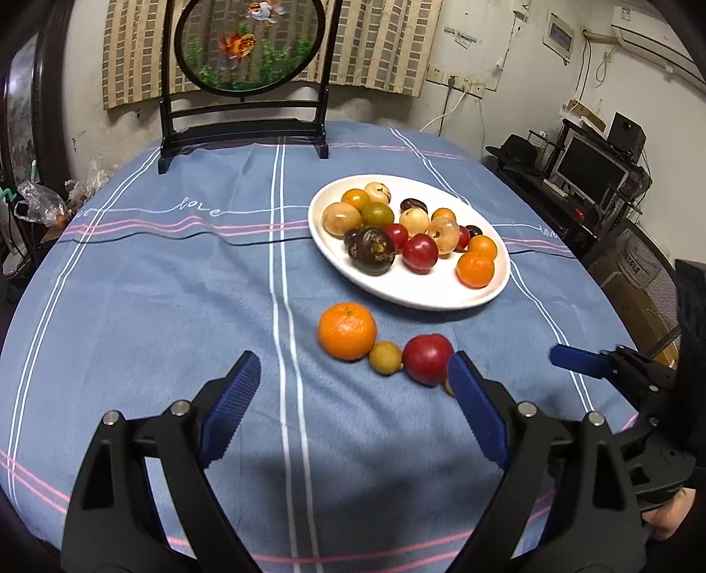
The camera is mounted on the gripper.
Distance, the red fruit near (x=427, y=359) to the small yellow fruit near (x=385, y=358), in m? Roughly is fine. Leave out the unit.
0.03
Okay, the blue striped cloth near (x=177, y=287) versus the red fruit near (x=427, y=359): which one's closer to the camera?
red fruit
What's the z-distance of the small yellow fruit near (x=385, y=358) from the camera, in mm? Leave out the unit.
197
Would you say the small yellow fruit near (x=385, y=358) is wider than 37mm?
No
